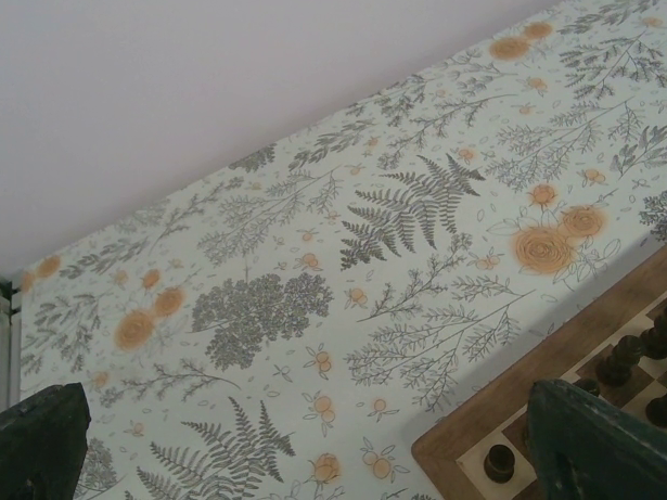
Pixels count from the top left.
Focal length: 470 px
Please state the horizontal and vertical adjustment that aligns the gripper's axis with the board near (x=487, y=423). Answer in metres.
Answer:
Shift 0.116 metres right and 0.157 metres down.
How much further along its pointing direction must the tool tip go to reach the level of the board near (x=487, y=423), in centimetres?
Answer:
About 14.6 centimetres.
